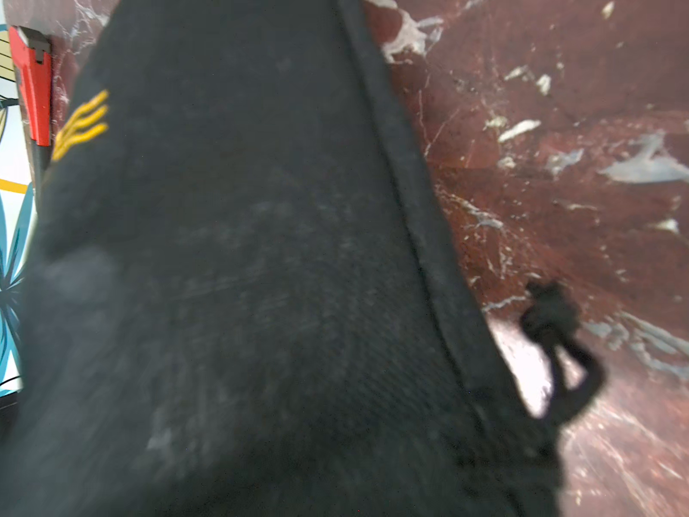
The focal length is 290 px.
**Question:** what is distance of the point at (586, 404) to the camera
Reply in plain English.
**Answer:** 11.8 cm or so.

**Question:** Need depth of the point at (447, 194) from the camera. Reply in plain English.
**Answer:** Around 12.6 cm.

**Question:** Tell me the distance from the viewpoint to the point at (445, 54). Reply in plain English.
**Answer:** Approximately 11.6 cm.

